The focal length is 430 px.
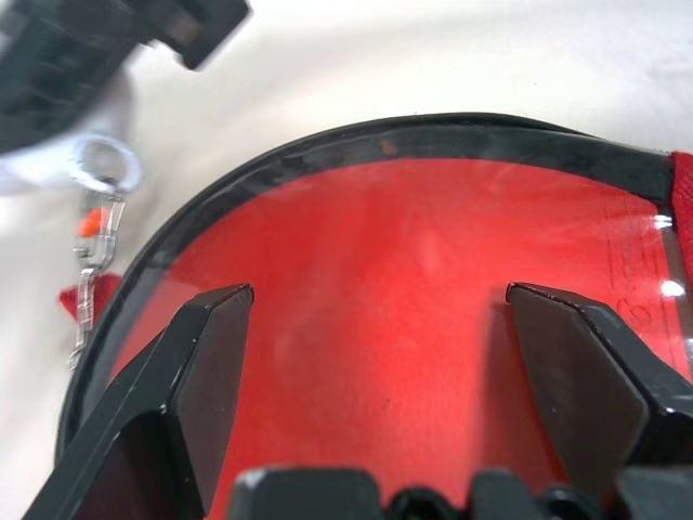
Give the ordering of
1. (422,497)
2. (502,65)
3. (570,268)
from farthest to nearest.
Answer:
(502,65), (570,268), (422,497)

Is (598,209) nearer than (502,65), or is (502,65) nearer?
(598,209)

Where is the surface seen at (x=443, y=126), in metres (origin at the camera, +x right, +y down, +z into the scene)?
(0.031, -0.044, 0.137)

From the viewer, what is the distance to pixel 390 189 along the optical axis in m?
0.134

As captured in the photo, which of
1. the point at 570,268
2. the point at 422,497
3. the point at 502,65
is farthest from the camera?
the point at 502,65

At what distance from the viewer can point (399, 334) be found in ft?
0.357

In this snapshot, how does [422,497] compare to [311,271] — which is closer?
[422,497]

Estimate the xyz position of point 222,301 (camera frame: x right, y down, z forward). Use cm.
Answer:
(-2.4, 0.8, 8.3)

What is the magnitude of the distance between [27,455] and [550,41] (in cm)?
23.4

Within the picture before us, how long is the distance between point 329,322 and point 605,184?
0.087 m

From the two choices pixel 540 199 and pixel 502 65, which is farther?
pixel 502 65

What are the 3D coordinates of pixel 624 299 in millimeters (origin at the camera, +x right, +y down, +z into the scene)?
(68, 9, 103)

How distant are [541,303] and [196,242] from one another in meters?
0.101

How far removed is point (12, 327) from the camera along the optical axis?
0.139m

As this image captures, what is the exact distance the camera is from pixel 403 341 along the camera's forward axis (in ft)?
0.353

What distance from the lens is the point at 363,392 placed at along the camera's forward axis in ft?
0.335

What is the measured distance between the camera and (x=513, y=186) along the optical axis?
0.126 m

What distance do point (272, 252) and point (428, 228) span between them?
0.047 meters

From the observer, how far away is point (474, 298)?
111 millimetres

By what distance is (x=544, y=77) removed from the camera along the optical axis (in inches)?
6.52

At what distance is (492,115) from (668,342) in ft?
0.263

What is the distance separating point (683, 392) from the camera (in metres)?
0.060

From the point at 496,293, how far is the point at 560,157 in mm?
48
